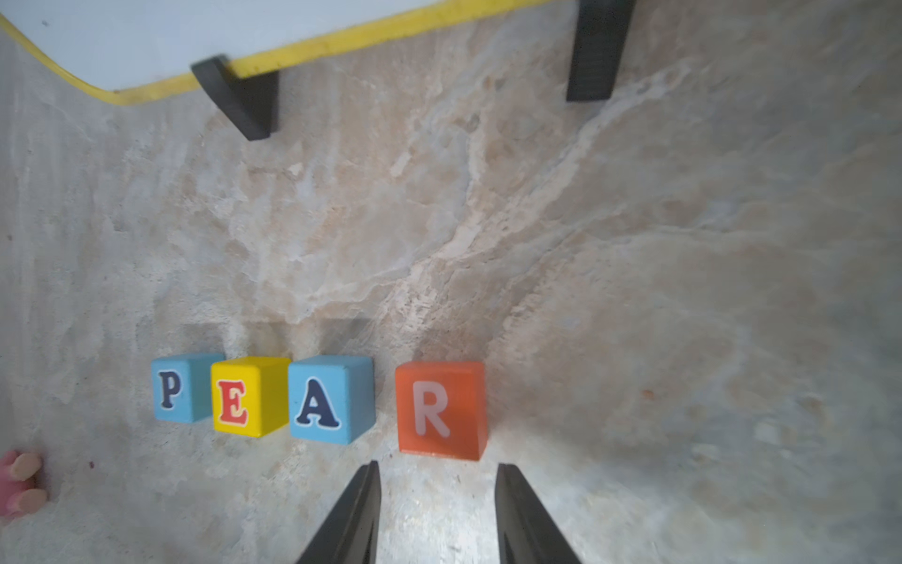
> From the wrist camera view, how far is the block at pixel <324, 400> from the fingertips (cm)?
5.6 centimeters
